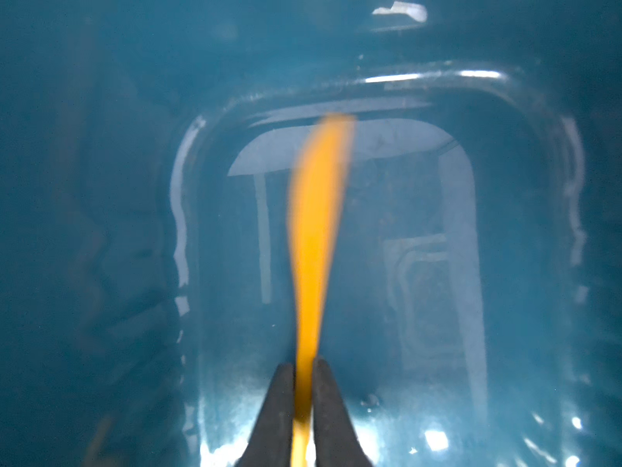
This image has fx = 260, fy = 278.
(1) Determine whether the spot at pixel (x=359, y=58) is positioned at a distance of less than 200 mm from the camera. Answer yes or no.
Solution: Yes.
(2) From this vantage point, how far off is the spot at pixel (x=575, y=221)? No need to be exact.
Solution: 86 mm.
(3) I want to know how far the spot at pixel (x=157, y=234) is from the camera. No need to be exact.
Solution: 82 mm.
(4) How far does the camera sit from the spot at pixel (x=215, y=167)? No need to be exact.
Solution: 90 mm.
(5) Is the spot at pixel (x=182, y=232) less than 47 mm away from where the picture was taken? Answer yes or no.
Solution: No.
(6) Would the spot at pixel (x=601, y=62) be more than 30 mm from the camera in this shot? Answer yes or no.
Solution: Yes.
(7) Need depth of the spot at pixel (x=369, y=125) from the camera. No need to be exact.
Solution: 89 mm.
